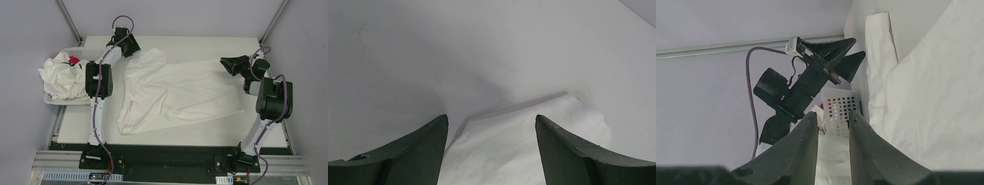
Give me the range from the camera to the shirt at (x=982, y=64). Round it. about 23 centimetres
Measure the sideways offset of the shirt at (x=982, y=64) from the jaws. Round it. 12 centimetres right
